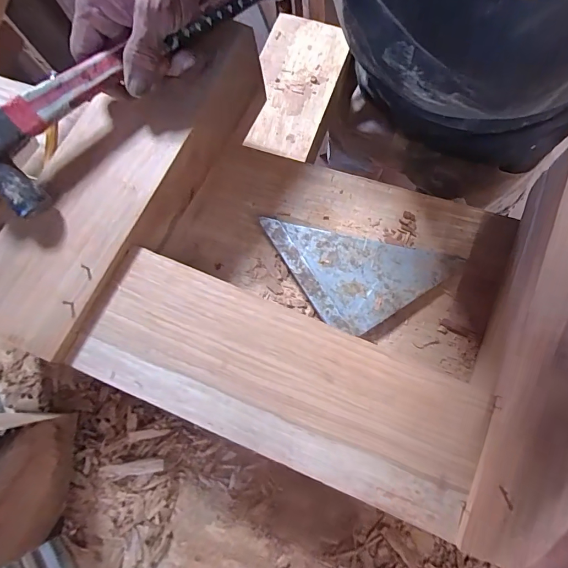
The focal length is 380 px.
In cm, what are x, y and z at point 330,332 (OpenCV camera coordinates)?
(4.0, 4.0, 31.5)

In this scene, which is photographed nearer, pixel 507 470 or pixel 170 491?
pixel 507 470

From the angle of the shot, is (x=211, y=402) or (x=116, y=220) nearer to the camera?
(x=211, y=402)

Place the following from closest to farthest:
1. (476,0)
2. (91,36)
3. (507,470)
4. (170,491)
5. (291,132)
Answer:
1. (476,0)
2. (507,470)
3. (91,36)
4. (170,491)
5. (291,132)

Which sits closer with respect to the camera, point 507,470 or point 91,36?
point 507,470

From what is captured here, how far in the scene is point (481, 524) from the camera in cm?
25.7

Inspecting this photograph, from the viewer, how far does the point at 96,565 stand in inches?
14.81

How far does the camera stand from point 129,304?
0.343 metres

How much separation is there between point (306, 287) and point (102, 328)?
0.616 feet

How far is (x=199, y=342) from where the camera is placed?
326 millimetres

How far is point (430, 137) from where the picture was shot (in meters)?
0.489

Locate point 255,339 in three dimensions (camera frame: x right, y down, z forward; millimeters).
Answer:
(-21, 45, 321)

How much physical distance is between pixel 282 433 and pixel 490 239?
30.4 cm

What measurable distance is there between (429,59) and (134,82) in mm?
246

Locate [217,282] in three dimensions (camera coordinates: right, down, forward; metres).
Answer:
(-0.056, -0.002, 0.342)

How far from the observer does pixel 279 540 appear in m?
0.360

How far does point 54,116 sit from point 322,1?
2.478ft

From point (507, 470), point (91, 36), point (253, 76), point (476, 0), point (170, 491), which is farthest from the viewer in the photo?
point (253, 76)

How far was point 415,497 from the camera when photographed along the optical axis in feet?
0.909

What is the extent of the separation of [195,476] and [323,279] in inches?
9.01

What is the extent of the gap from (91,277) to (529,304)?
14.23 inches

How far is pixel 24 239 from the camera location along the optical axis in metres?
0.347

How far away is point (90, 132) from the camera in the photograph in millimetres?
373
